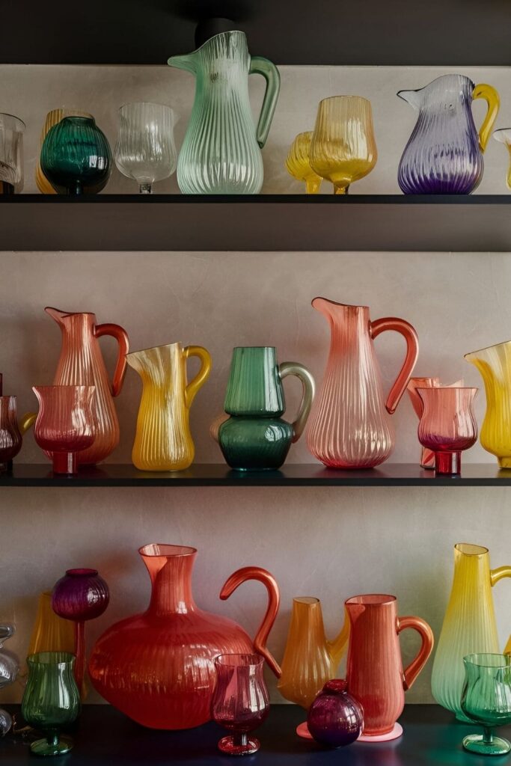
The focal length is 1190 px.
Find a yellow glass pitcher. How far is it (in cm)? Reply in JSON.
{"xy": [310, 654], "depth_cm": 186.4}
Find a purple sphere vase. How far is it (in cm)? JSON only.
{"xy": [81, 608], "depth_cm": 186.4}
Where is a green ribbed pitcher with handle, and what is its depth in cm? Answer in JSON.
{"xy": [225, 118], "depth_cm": 182.9}
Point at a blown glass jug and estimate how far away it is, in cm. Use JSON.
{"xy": [174, 645], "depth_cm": 180.0}
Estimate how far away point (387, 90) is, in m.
2.03
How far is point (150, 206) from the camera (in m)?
1.76
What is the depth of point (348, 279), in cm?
201.1
